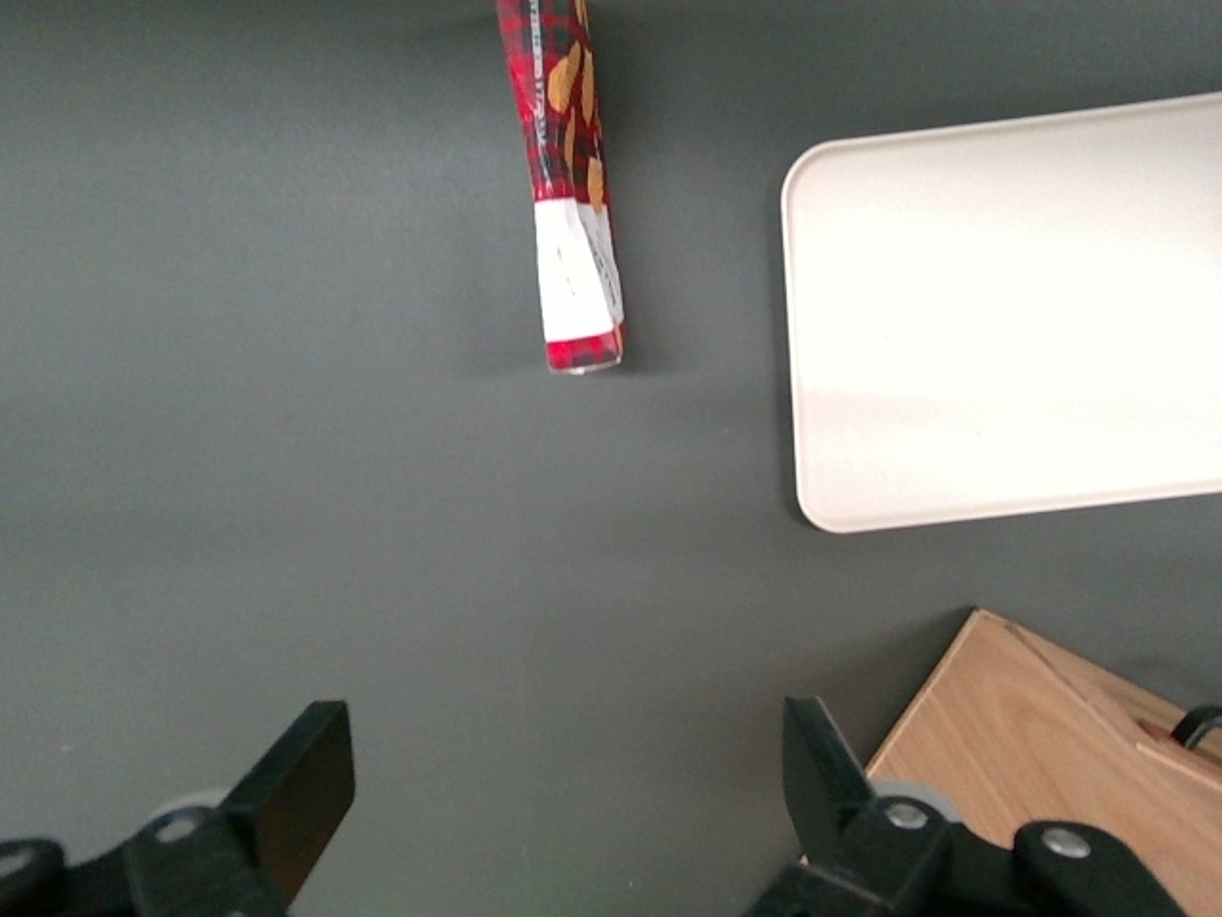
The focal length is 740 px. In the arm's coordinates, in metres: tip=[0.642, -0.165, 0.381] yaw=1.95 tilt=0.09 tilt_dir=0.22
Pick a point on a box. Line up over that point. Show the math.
Box: at (568, 191)
Spot straight below the gripper: (603, 408)
Error right in the picture ≈ -0.014 m
Error up in the picture ≈ 0.136 m
Picture right, in the arm's axes = (cos(yaw), sin(yaw)) = (cos(1.95), sin(1.95)) = (-0.370, 0.929)
Picture up, in the arm's axes = (-sin(yaw), cos(yaw)) = (-0.929, -0.370)
Move = error right × picture right + error up × picture up = -0.014 × (-0.370, 0.929) + 0.136 × (-0.929, -0.370) = (-0.121, -0.063) m
Target = tip + move = (0.642, -0.165) + (-0.121, -0.063) = (0.521, -0.228) m
Length of the move = √((-0.121)² + (-0.063)²) = 0.136 m
Lined up before moving (within 0.02 m)? 0.136 ≥ 0.02, so no
